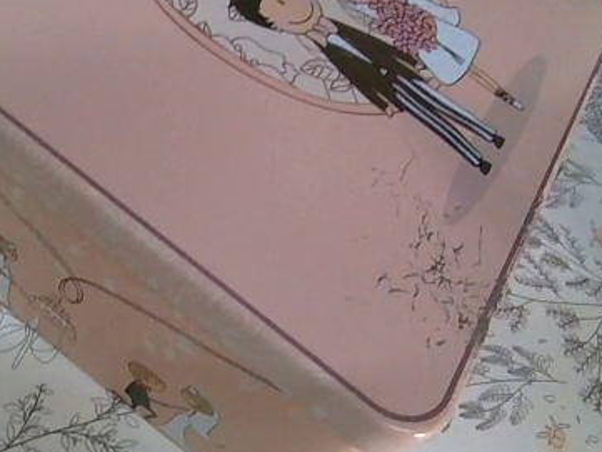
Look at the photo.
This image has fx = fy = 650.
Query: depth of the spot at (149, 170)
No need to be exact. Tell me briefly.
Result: It's roughly 15 cm from the lens.
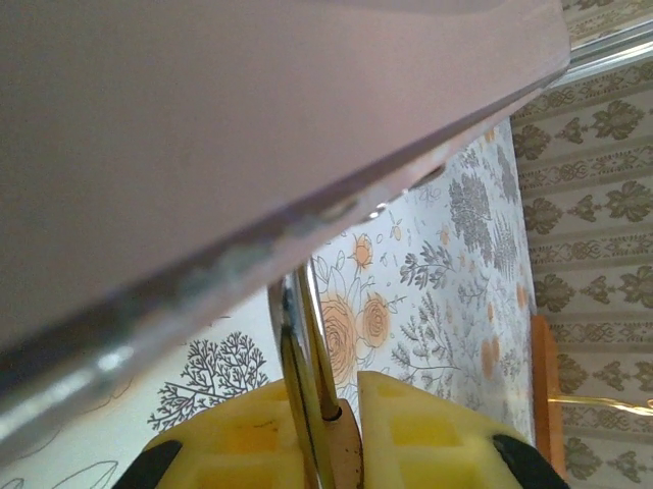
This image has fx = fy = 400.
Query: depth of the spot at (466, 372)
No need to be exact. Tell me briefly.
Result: It's roughly 33 cm from the lens.
